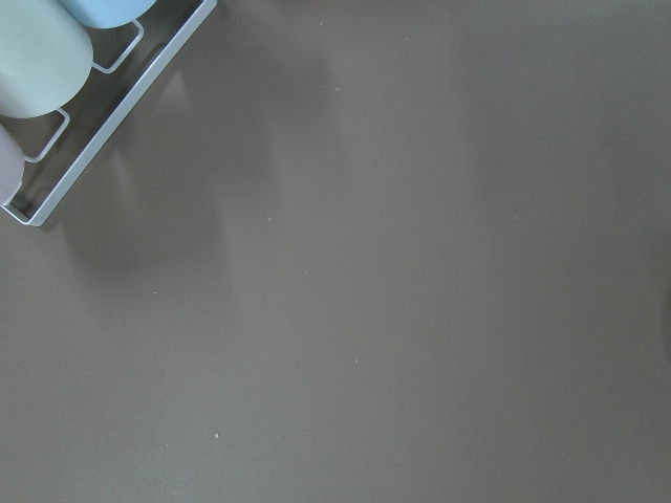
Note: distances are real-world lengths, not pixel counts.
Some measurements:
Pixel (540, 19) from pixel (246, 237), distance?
~29.0 cm
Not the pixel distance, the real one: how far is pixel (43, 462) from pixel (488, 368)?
~36.3 cm
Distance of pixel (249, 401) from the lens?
~38.6 cm
